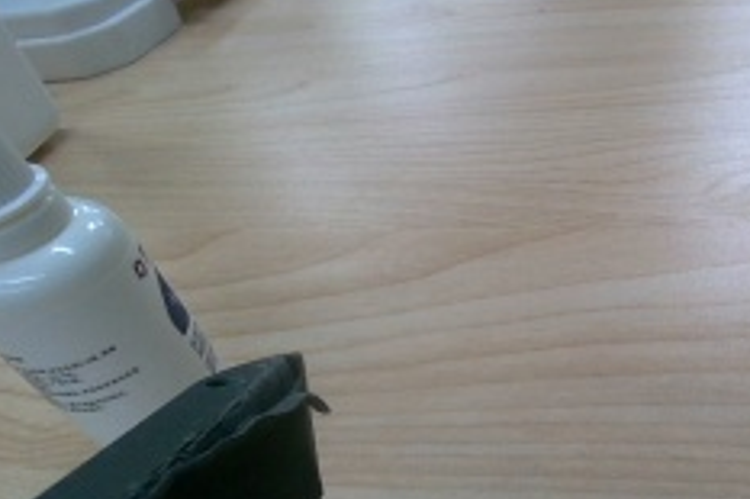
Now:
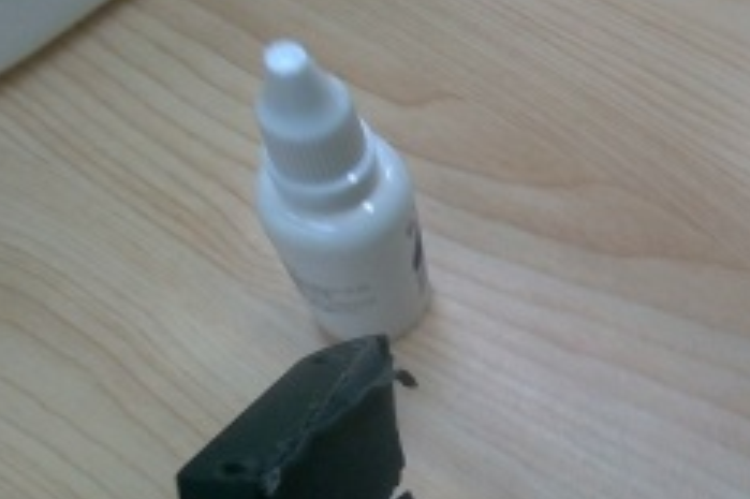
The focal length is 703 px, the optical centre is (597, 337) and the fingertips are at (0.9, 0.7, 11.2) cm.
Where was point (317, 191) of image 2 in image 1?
out of view
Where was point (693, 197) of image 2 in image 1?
[483, 207]
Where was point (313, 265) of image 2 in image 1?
[32, 337]
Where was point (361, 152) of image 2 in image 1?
[28, 180]
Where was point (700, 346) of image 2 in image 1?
[535, 307]
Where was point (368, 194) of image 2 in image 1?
[58, 232]
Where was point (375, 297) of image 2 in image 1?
[136, 365]
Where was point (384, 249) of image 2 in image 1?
[108, 288]
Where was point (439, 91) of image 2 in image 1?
[211, 235]
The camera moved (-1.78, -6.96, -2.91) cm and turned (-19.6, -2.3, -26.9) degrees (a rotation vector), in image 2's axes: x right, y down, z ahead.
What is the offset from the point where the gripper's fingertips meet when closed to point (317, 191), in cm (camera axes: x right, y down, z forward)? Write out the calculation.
In image 1: out of view, so can't triangulate
Depth ≈ 12.6 cm
Right of the camera = (x − centre x) × depth ÷ focal length = (317 − 597) × 12.6 ÷ 703 = -5.0 cm
Down from the camera = (y − centre y) × depth ÷ focal length = (191 − 337) × 12.6 ÷ 703 = -2.6 cm
From the fingertips = (right, down, depth) − fingertips = (-5.0, -2.6, 12.6) − (0.9, 0.7, 11.2) = (-5.9, -3.3, 1.4) cm
If I closed now, would that point be between the fingertips? no
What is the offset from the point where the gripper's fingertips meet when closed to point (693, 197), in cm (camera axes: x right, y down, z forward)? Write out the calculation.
In image 1: (483, 207)
Lens distortion: small
Corrected for the turn = (483, 207) rotated by (19.6, 2.3, 26.9) degrees = (639, -98)
Shift in y = -98 − 197 = -295 px
Pixels from centre = -98 − 337 = -435 px
Depth = (focal length × move down − pixels from centre × move ahead) ÷ shift = (703 × (-6.96) − (-435) × (-2.91)) ÷ (-295) = (-4892.88 − 1265.85) ÷ (-295) = -6158.73 ÷ (-295) = 20.9 cm
Right of the camera = (x − centre x) × depth ÷ focal length = (693 − 597) × 20.9 ÷ 703 = 2.9 cm
Down from the camera = (y − centre y) × depth ÷ focal length = (197 − 337) × 20.9 ÷ 703 = -4.2 cm
From the fingertips = (right, down, depth) − fingertips = (2.9, -4.2, 20.9) − (0.9, 0.7, 11.2) = (2.0, -4.9, 9.7) cm
If I closed now, would that point be between the fingertips? no
